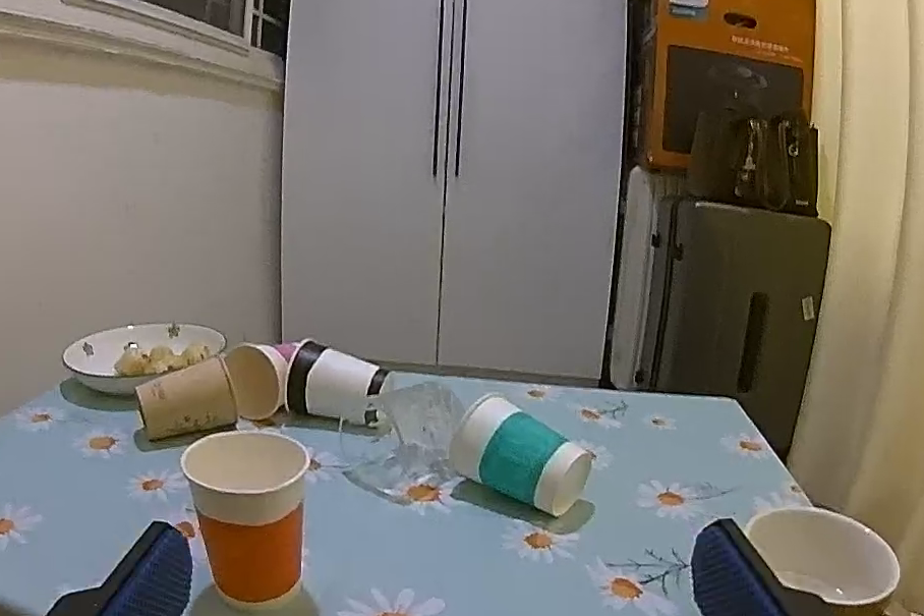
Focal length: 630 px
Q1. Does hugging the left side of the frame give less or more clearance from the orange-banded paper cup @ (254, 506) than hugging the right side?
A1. less

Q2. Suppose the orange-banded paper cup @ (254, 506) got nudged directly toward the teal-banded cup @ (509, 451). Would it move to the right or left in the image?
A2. right

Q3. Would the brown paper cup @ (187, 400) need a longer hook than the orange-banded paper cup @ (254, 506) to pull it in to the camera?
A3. yes

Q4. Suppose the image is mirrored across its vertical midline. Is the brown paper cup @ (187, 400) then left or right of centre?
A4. right

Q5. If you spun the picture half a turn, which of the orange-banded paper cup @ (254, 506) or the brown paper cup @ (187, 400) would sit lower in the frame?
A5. the brown paper cup

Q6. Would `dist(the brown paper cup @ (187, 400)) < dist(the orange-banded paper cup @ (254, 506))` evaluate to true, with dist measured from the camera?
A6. no

